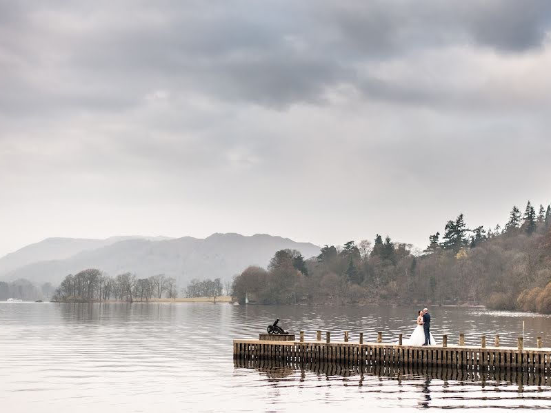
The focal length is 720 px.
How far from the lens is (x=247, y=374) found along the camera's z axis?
52425 millimetres

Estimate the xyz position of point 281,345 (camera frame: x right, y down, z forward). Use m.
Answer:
(0.52, 11.52, 59.69)

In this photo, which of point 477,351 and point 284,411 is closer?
point 284,411

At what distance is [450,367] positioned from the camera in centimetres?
5402

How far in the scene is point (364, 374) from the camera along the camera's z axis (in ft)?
172

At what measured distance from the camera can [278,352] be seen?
59.5 m

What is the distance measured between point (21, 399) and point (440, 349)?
30450 millimetres

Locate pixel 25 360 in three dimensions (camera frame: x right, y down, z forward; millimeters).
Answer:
(-21413, 13218, 61335)

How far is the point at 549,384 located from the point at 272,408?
2046 cm

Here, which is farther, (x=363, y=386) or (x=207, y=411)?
(x=363, y=386)

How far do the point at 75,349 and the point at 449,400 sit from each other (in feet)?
139

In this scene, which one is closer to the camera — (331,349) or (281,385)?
(281,385)

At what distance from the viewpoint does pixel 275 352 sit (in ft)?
196

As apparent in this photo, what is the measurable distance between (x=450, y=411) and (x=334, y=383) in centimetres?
1099

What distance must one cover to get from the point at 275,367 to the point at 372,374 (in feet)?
25.6

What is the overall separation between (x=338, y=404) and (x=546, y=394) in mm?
13302

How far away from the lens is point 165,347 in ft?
246

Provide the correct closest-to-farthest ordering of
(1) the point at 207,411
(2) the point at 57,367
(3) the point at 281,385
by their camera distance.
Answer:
(1) the point at 207,411 < (3) the point at 281,385 < (2) the point at 57,367

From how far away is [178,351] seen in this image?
230 ft

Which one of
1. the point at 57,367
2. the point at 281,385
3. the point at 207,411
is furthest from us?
the point at 57,367

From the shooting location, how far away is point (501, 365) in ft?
174

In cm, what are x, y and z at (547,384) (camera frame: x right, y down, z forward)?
(1796, 1176, 4761)

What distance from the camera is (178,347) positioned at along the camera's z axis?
74.3 m
